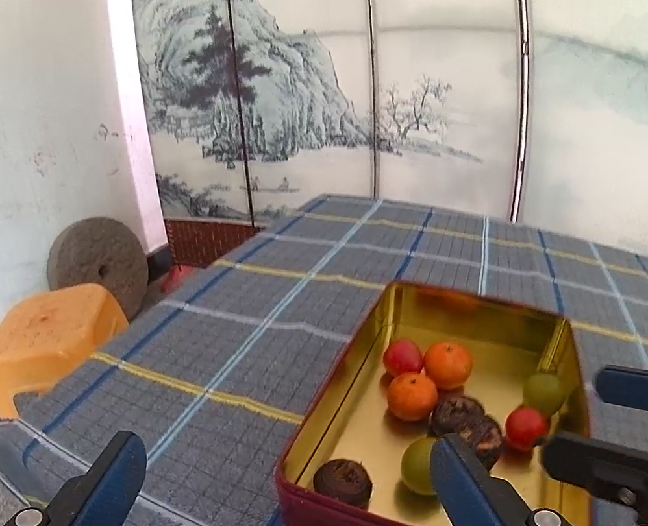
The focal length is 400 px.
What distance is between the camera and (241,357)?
0.346 metres

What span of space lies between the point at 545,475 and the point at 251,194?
1.423m

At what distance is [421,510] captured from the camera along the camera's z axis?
206 millimetres

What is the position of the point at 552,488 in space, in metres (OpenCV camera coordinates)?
(0.161, 0.144, 0.207)

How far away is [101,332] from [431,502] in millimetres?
732

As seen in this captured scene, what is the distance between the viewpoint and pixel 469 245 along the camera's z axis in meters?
0.581

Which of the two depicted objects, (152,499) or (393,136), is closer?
(152,499)

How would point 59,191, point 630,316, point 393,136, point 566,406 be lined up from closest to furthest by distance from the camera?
1. point 566,406
2. point 630,316
3. point 393,136
4. point 59,191

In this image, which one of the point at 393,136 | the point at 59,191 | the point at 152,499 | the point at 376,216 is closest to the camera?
the point at 152,499

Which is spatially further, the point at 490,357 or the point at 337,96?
the point at 337,96

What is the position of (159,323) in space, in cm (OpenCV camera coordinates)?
(-17.5, 6.2, 39.6)

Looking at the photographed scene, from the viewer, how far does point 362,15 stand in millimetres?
1083

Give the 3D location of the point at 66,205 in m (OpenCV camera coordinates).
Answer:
(-1.006, -0.266, 1.344)

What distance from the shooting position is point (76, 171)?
1367 millimetres

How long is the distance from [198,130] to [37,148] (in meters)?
0.639

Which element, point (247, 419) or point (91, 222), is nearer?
point (247, 419)

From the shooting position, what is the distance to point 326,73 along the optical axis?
121.4 centimetres

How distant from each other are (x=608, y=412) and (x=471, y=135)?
88.8cm

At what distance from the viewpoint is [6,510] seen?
0.671 metres

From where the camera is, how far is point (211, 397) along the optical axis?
29.9cm

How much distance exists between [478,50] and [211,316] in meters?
0.944

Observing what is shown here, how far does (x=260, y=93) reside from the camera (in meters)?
1.323

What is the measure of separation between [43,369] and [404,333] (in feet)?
2.187
